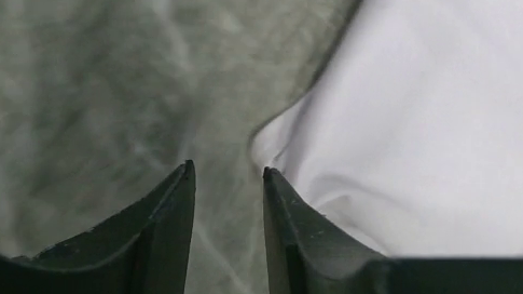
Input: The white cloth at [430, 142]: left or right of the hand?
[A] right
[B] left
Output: A
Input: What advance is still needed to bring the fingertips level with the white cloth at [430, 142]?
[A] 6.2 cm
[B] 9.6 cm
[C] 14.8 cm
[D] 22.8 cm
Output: A
